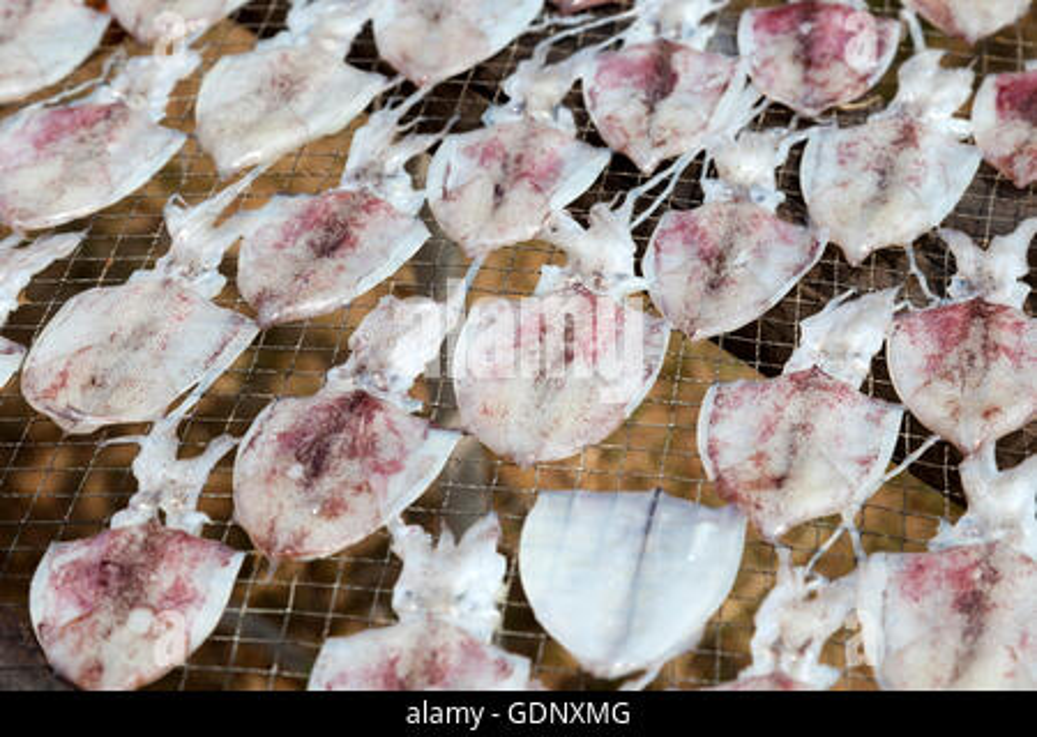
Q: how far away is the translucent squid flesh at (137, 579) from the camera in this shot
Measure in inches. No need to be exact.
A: about 33 in
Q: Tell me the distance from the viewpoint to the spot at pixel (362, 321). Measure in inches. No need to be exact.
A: about 37 in
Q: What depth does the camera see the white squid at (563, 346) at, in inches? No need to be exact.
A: about 35 in
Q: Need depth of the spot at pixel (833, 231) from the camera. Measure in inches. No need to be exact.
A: about 37 in
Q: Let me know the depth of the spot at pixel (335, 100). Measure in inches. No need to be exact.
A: about 41 in
